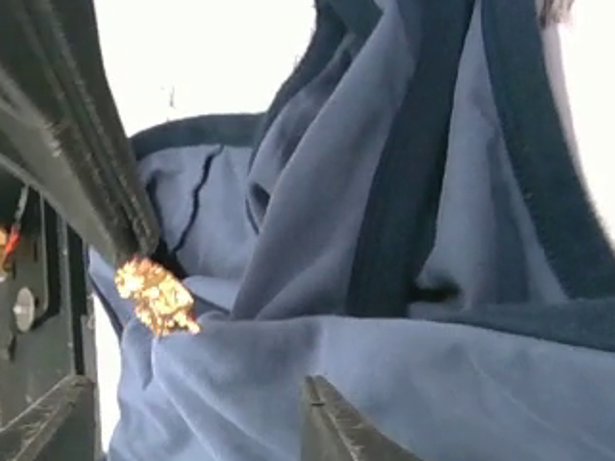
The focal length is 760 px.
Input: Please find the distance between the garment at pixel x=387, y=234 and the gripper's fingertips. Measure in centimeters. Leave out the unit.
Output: 8.7
